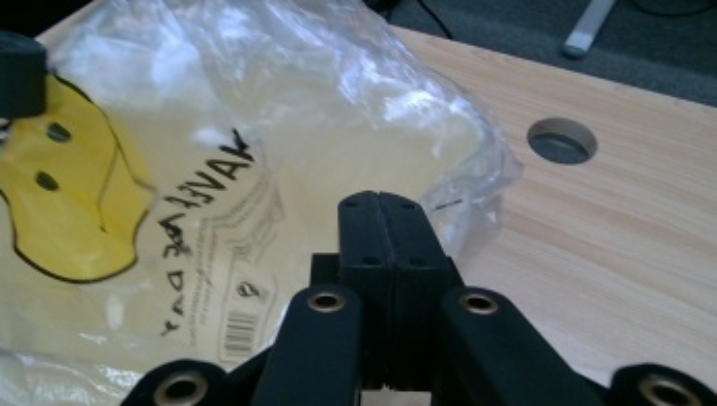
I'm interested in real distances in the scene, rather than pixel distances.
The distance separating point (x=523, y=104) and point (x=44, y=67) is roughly 33 cm.
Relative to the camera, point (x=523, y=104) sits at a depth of 37 cm.
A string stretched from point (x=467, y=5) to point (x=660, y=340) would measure 158 cm.
